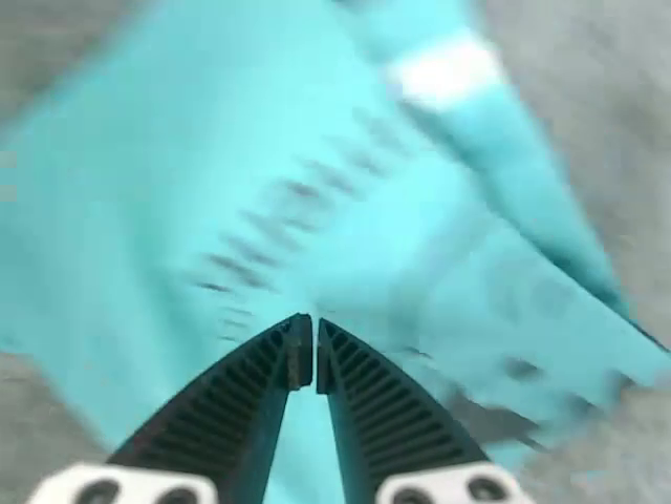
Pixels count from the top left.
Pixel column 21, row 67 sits 130 mm from the camera.
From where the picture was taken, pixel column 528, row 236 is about 152 mm away.
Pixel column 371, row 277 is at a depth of 154 mm.
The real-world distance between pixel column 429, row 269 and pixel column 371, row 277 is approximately 19 mm.
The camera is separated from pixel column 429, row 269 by 154 mm.
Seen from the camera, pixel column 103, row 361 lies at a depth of 161 mm.
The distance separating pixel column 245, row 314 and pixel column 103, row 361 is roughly 53 mm.
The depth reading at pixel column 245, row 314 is 154 mm.
